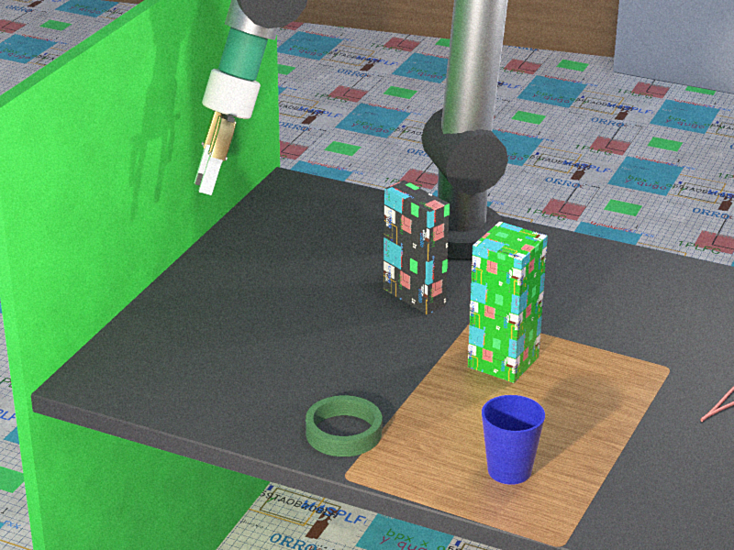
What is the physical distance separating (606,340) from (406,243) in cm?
30.0

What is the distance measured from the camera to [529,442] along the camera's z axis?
6.303 feet

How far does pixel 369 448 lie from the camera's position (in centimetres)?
201.1

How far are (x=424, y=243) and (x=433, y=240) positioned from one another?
1.3cm

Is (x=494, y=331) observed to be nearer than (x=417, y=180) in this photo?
Yes

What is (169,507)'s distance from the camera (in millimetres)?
2563

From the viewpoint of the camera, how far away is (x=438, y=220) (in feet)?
7.251

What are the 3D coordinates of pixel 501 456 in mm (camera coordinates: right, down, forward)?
(158, 214, 1934)

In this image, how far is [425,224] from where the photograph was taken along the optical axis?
2208 millimetres

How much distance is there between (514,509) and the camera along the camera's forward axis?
75.56 inches

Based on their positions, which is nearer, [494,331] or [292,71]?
[494,331]

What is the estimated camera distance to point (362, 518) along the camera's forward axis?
2838 mm

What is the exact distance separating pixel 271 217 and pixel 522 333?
551 mm

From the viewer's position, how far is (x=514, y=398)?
1966mm

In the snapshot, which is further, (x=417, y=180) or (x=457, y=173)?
(x=417, y=180)

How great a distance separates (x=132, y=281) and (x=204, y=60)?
33.2 cm

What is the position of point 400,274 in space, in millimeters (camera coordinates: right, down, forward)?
(47, -1, 2289)
